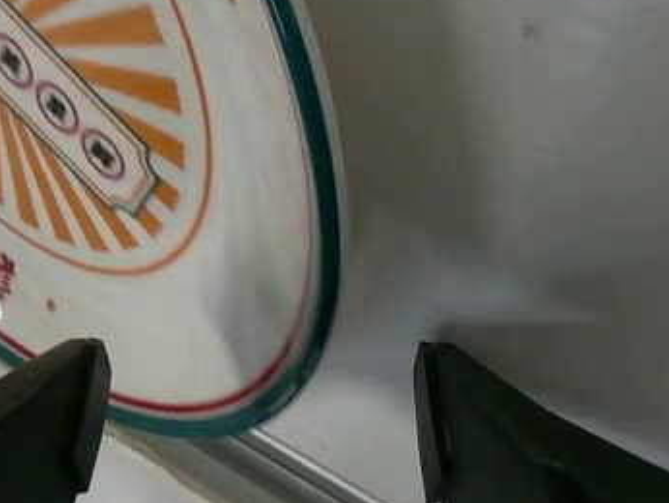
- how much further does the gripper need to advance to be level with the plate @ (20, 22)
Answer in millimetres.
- About 55 mm along the axis.
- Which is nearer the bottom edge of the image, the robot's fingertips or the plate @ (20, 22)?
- The robot's fingertips are nearer the bottom of the image than the plate @ (20, 22).
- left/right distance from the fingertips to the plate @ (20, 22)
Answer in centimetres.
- It's 5.0 cm left.
